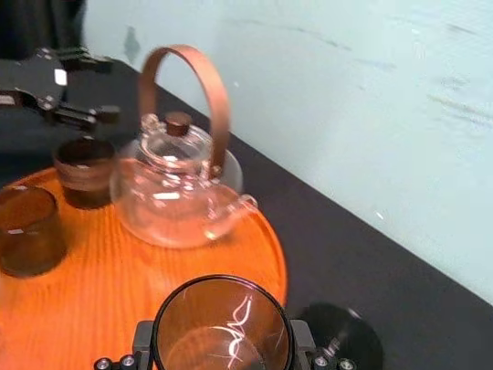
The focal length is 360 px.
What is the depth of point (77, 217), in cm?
40.7
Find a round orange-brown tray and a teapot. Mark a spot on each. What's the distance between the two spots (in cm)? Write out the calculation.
Round orange-brown tray: pixel (17, 343), depth ≈ 28.6 cm
Teapot: pixel (175, 185), depth ≈ 34.2 cm
Difference across the image ≈ 18.0 cm
Depth difference = 34.2 − 28.6 = 5.6 cm
Total distance = √(difference across the image² + depth difference²) = √(18.0² + 5.6²) = 18.9 cm
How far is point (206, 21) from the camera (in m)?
0.575
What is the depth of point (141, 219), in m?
0.358
